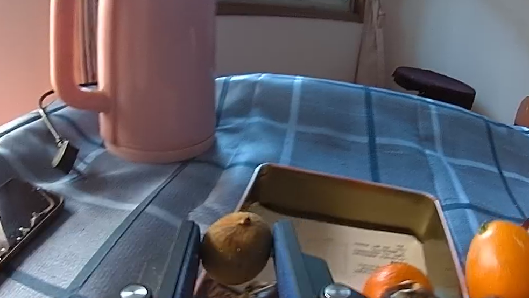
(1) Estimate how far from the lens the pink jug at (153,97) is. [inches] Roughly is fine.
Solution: 13 inches
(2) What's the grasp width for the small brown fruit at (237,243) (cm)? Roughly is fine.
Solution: 3 centimeters
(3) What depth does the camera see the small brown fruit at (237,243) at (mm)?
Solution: 111 millimeters
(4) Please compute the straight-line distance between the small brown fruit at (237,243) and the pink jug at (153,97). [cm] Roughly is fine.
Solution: 24 centimeters
